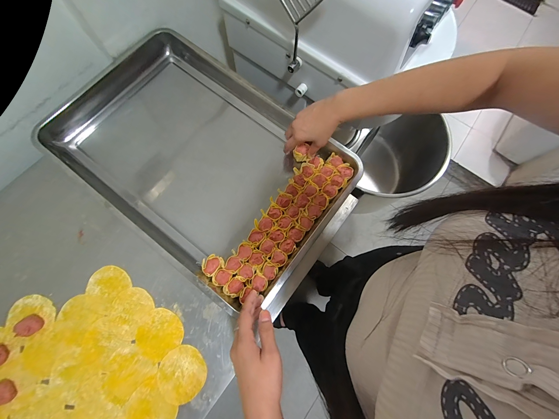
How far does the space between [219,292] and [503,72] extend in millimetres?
497

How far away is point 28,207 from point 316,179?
1.951ft

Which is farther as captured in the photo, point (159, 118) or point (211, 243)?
point (159, 118)

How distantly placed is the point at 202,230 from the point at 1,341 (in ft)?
1.24

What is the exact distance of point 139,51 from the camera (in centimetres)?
54.7

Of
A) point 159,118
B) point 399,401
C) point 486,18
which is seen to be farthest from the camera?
point 486,18

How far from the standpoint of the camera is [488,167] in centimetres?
139.7

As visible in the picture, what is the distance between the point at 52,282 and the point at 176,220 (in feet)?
0.81

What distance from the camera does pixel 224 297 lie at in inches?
16.54

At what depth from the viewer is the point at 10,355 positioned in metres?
0.40

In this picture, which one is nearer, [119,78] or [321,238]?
[321,238]

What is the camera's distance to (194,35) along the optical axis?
2.072 feet

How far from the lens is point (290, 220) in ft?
1.52

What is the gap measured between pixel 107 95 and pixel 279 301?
1.968 feet

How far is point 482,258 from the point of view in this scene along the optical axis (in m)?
0.16

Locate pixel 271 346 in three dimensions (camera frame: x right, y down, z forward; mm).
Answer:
(-10, 173, 296)

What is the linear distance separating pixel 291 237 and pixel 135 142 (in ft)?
1.37

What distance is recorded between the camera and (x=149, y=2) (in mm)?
518

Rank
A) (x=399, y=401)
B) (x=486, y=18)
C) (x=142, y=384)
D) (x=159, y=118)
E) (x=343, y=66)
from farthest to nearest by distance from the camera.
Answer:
(x=486, y=18) > (x=159, y=118) > (x=343, y=66) > (x=142, y=384) > (x=399, y=401)

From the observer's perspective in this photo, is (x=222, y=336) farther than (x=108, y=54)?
No

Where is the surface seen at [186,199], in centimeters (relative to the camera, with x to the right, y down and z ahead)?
(-20.2, -2.1, 50.7)

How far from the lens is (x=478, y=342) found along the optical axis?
5.31 inches

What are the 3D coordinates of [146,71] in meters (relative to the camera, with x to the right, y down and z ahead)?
(-0.315, -0.329, 0.557)
